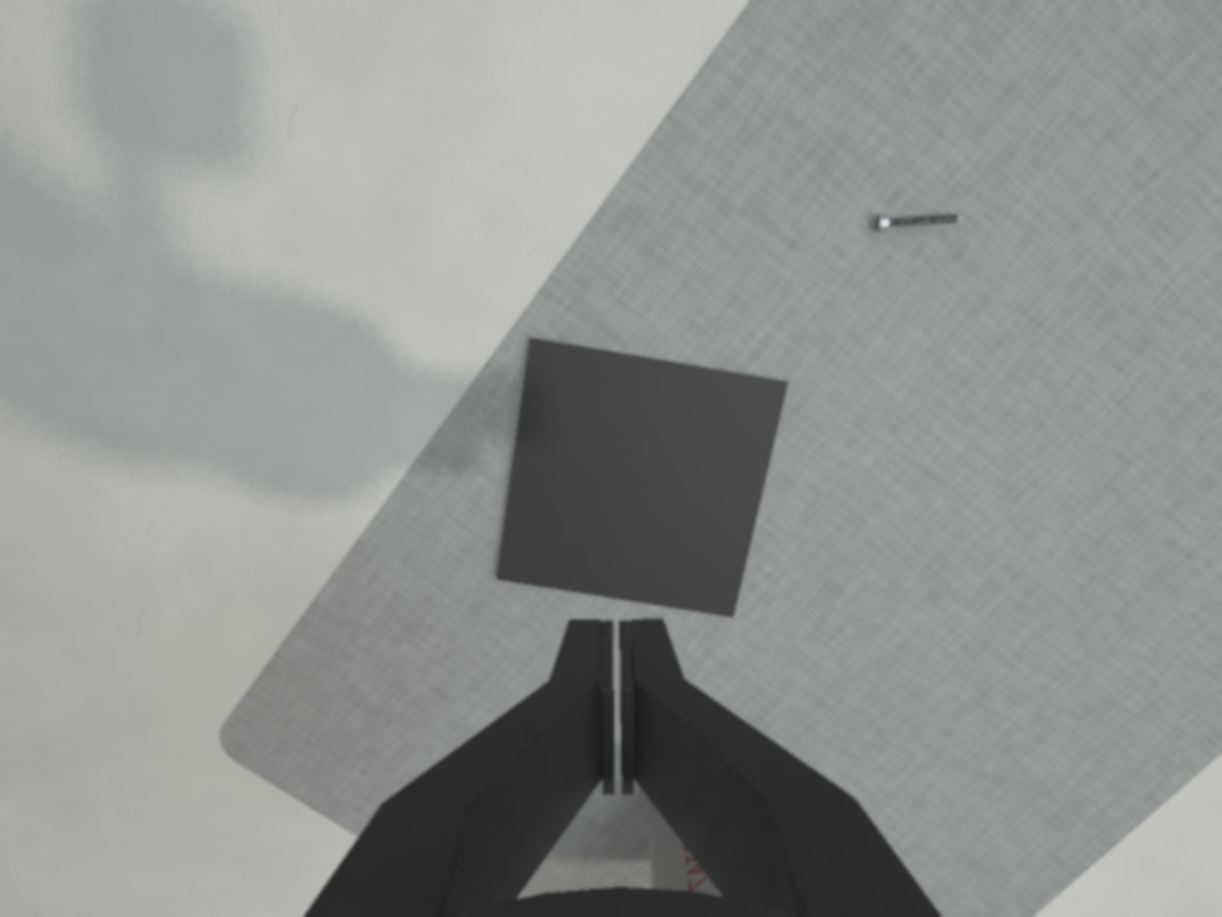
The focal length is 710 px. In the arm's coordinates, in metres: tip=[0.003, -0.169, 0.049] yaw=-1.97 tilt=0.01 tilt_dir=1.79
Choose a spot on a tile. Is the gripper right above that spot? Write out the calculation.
Tile: pixel (636, 476)
Where the gripper would land: (616, 488)
Offset right in the image ≈ 0.007 m
Offset up in the image ≈ 0.004 m
Image right, in the arm's axes = (cos(yaw), sin(yaw)) = (cos(-1.97), sin(-1.97)) = (-0.389, -0.921)
Image up, in the arm's axes = (-sin(yaw), cos(yaw)) = (0.921, -0.389)
Move = offset right × image right + offset up × image up = 0.007 × (-0.389, -0.921) + 0.004 × (0.921, -0.389) = (0.001, -0.008) m
Goal = tip + move = (0.003, -0.169) + (0.001, -0.008) = (0.004, -0.177) m
Length of the move = √(0.001² + (-0.008)²) = 0.008 m
Lined up (within 0.02 m)? 0.008 < 0.02, so yes
